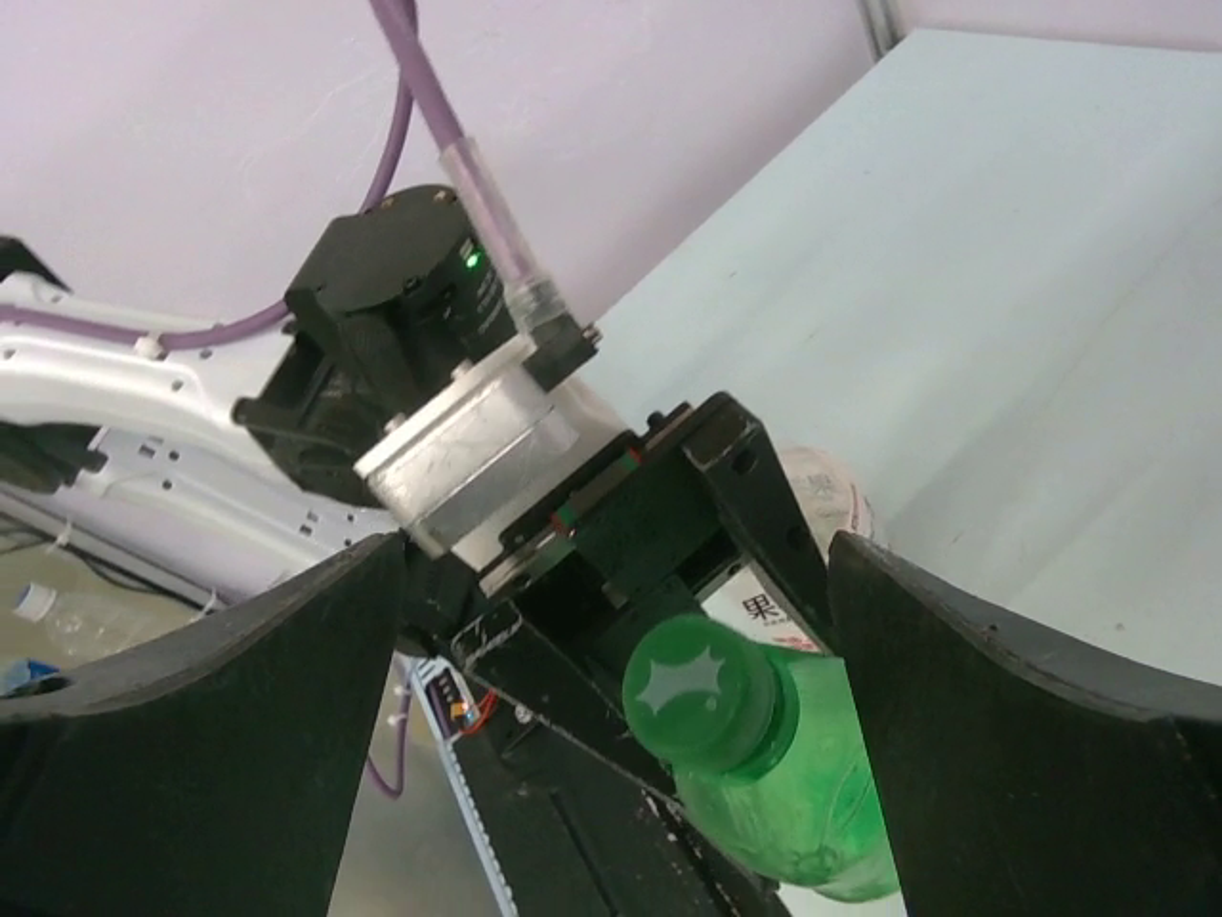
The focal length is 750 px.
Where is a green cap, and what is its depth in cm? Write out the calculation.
Position in the image: (701, 686)
Endpoints: (631, 661), (768, 730)
Size in the image = sqrt((768 - 631)^2 + (730 - 661)^2) = 153 px
True size: about 3.0 cm
Distance from the camera = focal length * true size / size in the image = 750 * 3.0 / 153 = 14.7 cm
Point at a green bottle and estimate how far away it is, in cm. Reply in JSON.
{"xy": [753, 725], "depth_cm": 14.3}
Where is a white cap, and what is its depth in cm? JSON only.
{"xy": [35, 600], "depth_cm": 67.2}
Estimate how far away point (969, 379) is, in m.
0.555
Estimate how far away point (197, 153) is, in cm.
62.9
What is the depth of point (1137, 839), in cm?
6.2
